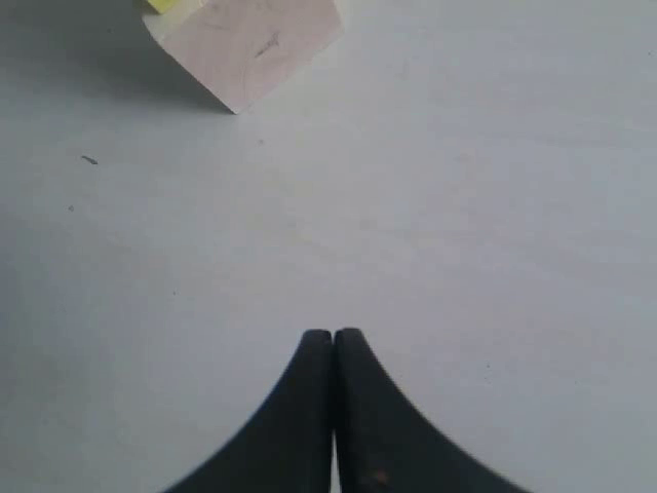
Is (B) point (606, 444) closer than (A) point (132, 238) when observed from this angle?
Yes

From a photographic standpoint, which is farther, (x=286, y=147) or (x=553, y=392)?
(x=286, y=147)

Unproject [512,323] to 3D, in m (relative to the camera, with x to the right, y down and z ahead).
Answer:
(0.086, 0.045, 0.235)

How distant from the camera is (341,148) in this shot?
0.274 meters

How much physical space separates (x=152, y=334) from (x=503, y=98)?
0.742 ft

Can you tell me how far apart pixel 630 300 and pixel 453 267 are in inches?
3.00

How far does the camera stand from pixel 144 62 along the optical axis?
32.0 cm

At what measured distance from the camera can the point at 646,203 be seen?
0.229 m

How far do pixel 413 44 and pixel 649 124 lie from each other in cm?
12.0

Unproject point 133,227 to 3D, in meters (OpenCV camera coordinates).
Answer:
(-0.114, 0.001, 0.301)

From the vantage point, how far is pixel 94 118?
323 mm

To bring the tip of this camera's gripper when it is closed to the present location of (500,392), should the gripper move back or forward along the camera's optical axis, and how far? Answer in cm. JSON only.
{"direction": "forward", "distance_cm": 11.1}

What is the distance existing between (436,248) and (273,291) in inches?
3.48

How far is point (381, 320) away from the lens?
9.90 inches

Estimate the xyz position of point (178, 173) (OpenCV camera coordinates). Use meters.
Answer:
(-0.088, -0.031, 0.299)

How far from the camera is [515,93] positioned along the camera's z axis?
254 millimetres

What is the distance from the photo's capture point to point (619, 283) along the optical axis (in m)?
0.226

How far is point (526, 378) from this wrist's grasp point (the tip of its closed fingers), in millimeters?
145

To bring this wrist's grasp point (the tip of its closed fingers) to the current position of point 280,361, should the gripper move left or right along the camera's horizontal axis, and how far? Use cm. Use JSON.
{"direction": "left", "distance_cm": 2.6}

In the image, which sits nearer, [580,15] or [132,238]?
[580,15]

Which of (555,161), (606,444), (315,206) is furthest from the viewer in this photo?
(315,206)

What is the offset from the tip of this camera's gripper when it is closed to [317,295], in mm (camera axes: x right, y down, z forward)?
(-6, 2, 143)

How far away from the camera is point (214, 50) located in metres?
0.240

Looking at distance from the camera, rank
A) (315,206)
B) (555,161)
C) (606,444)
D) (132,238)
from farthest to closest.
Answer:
(132,238), (315,206), (555,161), (606,444)

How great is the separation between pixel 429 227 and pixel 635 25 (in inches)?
5.39

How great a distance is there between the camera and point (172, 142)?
0.304 m

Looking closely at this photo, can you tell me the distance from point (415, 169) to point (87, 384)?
0.219m
